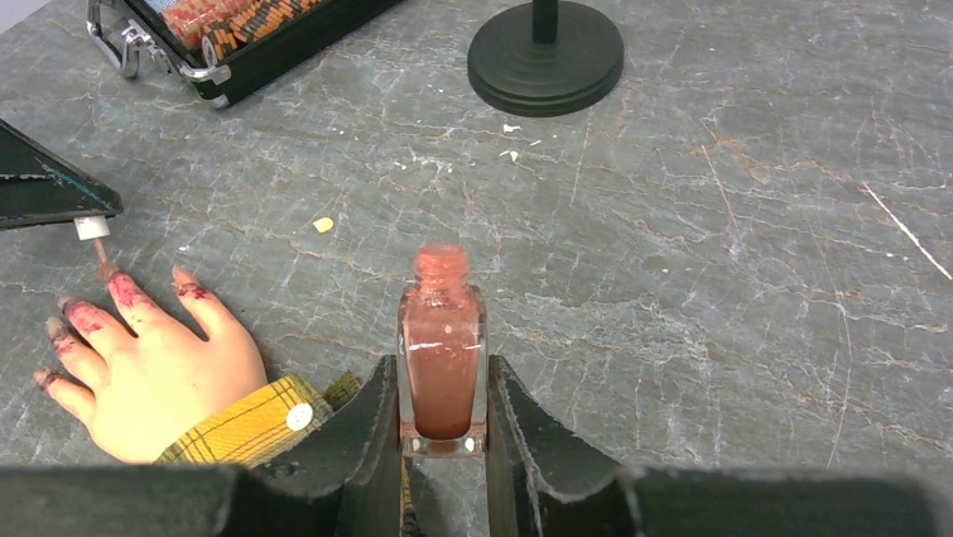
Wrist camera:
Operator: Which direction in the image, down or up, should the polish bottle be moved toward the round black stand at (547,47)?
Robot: up
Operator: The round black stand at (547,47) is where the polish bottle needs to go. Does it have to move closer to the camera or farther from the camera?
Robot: farther
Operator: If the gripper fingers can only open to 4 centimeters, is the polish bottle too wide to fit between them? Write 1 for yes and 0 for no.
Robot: 0
